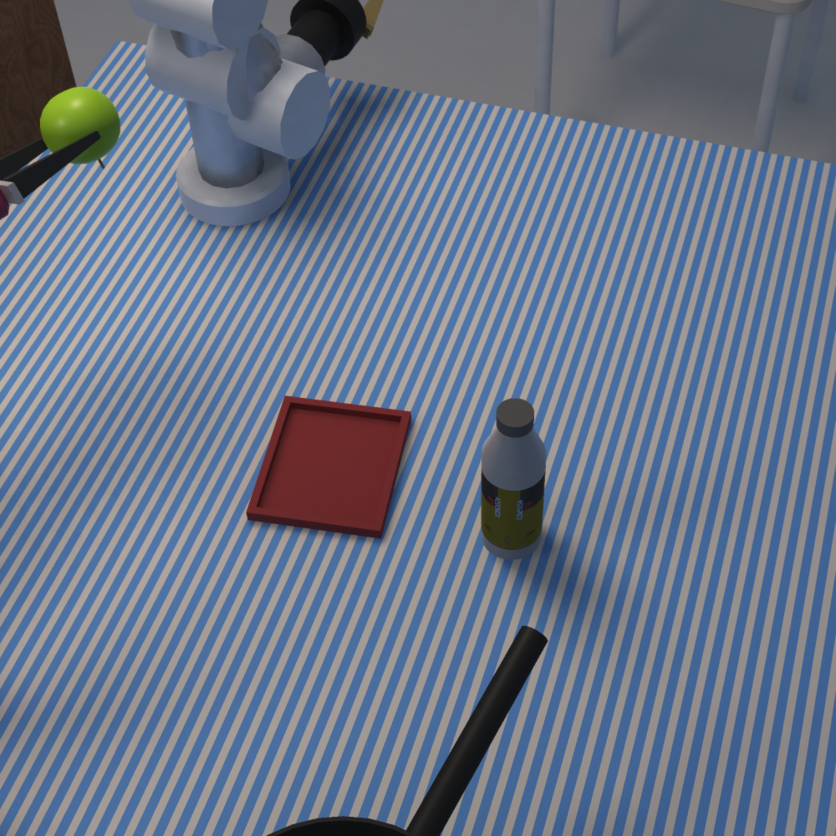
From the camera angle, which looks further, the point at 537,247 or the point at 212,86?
the point at 537,247

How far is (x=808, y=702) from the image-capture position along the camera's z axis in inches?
44.09

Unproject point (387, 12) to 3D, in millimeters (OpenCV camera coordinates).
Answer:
(-62, -827, 2875)

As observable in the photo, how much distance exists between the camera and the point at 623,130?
158.5 cm

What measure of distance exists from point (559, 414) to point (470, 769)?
444 mm

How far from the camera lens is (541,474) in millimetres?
1143

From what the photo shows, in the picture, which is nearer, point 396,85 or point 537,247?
point 537,247

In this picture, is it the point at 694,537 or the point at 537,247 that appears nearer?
the point at 694,537

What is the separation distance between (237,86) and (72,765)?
66.1 cm

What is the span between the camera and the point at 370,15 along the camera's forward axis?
1556 mm

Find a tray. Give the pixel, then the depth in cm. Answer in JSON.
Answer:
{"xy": [330, 466], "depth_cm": 128.5}

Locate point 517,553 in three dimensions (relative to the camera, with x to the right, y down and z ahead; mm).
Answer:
(85, 117, 1210)

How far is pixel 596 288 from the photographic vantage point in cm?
142.5

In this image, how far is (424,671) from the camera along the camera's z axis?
3.769 ft

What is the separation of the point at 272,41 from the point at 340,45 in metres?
0.146

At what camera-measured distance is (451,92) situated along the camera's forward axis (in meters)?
2.700

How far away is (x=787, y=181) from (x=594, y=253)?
9.48 inches

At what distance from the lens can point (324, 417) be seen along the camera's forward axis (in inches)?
52.08
